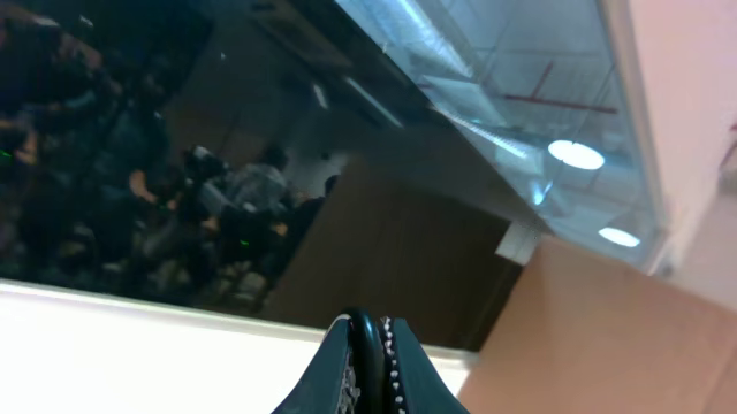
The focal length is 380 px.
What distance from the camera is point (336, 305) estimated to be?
64.2 centimetres

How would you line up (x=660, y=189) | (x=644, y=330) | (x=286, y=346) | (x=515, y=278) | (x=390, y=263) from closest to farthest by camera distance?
(x=286, y=346), (x=390, y=263), (x=644, y=330), (x=515, y=278), (x=660, y=189)

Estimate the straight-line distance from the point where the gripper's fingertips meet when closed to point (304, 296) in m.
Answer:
0.517

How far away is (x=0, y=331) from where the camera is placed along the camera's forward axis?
0.329 metres

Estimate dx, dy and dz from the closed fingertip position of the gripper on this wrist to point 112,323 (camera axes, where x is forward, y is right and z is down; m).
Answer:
(0.292, -0.270, 0.088)

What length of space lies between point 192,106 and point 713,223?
11.279 feet

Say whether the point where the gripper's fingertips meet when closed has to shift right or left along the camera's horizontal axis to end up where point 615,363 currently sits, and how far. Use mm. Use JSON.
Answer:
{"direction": "right", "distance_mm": 525}

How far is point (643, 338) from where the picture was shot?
0.781 m

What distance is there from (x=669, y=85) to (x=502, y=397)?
0.914 meters

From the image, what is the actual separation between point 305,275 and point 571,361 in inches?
26.14

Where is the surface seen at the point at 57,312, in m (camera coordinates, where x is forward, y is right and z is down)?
(0.354, -0.301, 0.100)

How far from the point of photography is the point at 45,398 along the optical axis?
36.7 cm

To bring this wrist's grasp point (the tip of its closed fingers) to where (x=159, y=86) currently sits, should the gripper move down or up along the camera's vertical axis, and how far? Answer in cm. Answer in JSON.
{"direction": "up", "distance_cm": 15.8}

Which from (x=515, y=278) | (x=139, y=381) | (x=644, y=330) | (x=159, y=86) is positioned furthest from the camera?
(x=515, y=278)

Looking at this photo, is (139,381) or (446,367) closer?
(139,381)

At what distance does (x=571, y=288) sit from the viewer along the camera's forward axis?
2.927ft

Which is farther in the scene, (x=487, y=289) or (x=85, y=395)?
(x=487, y=289)

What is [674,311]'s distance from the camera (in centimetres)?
76.6

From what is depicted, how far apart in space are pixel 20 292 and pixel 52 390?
4.31 inches

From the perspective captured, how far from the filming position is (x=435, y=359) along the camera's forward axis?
882 mm

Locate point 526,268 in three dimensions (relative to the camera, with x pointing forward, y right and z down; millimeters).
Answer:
(972, 405, 160)

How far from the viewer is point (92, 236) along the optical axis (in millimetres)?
381

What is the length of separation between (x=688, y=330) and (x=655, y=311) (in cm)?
6.0

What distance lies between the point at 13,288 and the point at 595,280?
100.8 centimetres

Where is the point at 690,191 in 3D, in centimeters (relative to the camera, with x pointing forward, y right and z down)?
(179.3, 154.6, -7.7)

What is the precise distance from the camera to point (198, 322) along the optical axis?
46.7 cm
